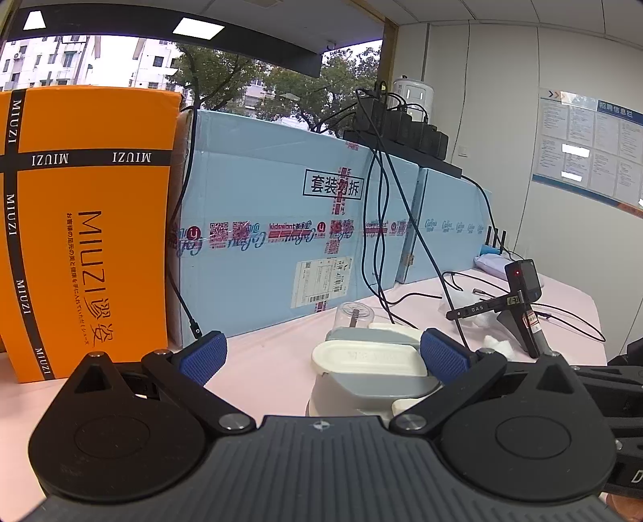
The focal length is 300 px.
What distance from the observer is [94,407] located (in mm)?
53

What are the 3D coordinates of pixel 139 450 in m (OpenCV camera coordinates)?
(-0.038, 0.039, 0.045)

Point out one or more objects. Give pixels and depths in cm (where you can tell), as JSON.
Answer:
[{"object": "cream lid", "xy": [370, 361]}, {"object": "orange MIUZI box", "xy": [80, 225], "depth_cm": 20.5}]

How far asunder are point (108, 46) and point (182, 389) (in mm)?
3895

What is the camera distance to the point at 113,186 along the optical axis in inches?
8.51

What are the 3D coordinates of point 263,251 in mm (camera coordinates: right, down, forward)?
(-79, -15, 399)

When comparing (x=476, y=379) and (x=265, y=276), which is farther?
(x=265, y=276)

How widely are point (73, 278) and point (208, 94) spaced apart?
3.860 metres

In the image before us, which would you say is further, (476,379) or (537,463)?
(476,379)

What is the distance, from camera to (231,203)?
340 mm

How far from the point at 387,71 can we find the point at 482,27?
1.146 m

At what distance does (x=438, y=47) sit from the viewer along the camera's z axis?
2.226 meters

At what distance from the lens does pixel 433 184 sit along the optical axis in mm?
679

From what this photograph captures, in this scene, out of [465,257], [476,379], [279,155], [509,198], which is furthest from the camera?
[509,198]

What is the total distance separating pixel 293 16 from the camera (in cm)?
260.1

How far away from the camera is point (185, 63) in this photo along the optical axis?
2.839 meters

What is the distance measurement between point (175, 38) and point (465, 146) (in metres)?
3.549

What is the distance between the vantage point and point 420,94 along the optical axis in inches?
80.33
